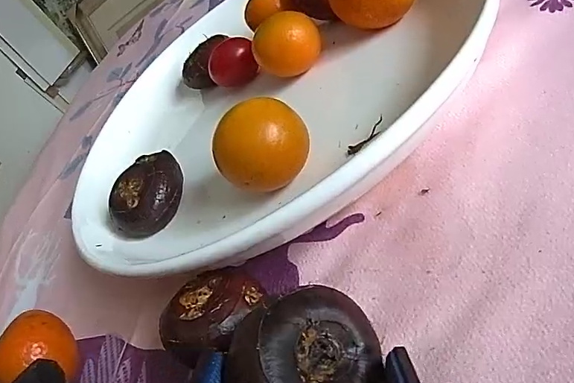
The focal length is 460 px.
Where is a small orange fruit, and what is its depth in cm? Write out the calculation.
Position in the image: (260, 141)
Edges: (226, 179), (294, 111)
Span in pixels = √((294 - 226)² + (179 - 111)²) = 96 px
Physical span ≈ 3.6 cm
Depth = focal length × physical span / span in pixels = 460 × 3.6 / 96 = 17.2 cm
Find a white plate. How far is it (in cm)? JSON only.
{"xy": [397, 74], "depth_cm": 18.7}
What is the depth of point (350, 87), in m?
0.20
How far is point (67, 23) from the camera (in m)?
1.29
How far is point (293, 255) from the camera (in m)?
0.17
